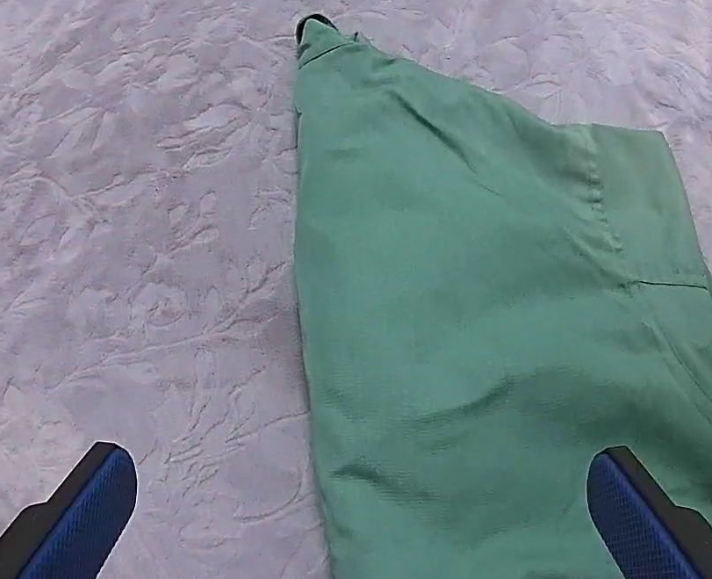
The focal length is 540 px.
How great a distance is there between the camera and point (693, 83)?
0.403 m

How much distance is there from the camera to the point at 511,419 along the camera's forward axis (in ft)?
0.886

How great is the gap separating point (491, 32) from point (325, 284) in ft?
0.900

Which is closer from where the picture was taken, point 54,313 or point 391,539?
point 391,539

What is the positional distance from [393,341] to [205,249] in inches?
5.64

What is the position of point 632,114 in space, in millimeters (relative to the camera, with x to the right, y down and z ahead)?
(224, -141, 386)

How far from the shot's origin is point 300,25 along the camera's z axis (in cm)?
40.1

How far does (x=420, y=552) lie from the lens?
255 mm

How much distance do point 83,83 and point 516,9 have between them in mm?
386

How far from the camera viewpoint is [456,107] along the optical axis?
1.116 ft

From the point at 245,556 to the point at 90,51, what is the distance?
428mm

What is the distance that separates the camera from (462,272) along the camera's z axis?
300mm

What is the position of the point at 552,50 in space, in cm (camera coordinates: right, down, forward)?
(16.7, -20.2, 41.0)

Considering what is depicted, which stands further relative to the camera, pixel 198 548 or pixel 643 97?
pixel 643 97

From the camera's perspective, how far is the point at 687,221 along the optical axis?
0.306 m

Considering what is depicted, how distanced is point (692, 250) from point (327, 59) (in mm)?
286

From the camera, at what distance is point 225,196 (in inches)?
14.26

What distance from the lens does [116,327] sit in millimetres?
331

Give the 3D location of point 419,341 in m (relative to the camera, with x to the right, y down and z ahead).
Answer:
(0.033, 0.027, 0.287)

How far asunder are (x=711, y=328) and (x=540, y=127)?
0.550ft
